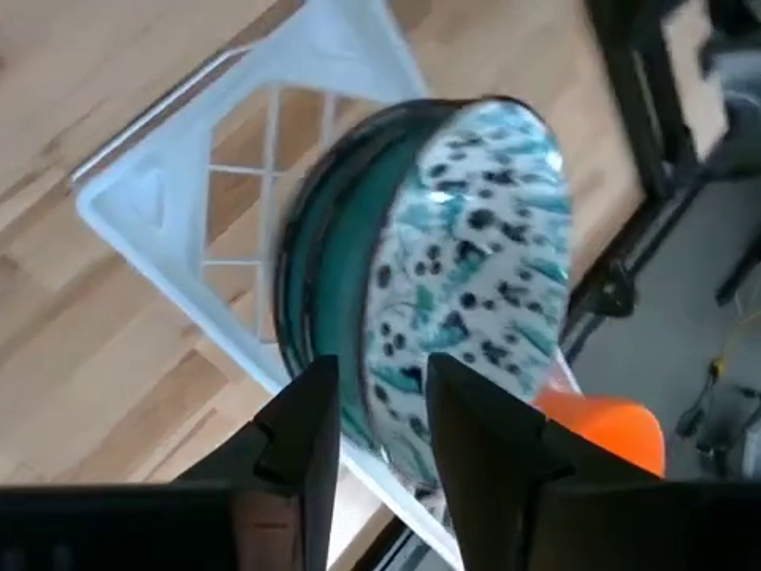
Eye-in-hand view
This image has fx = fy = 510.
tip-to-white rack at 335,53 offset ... Left: 1.2 centimeters; up: 7.1 centimeters; forward: 12.9 centimeters.
